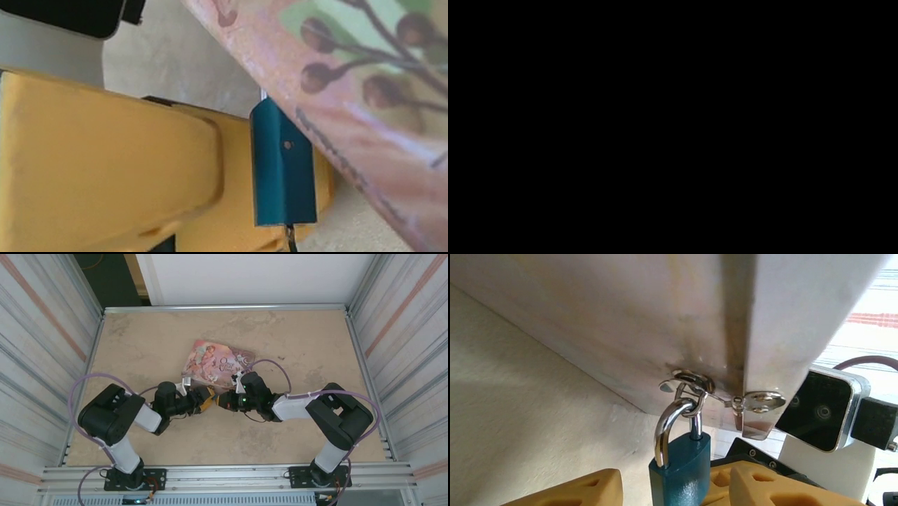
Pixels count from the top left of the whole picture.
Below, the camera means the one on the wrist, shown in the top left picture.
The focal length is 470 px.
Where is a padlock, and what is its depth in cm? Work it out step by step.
Position in the image: (285, 163)
Endpoints: (253, 163), (315, 161)
Span in the image = √((315 − 253)² + (163 − 161)²) = 62 px
Real span ≈ 1.2 cm
Distance = focal length × real span ÷ span in the image = 470 × 1.2 ÷ 62 = 9.1 cm
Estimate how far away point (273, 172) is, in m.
0.088
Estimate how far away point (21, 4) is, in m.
0.135
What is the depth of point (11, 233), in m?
0.074
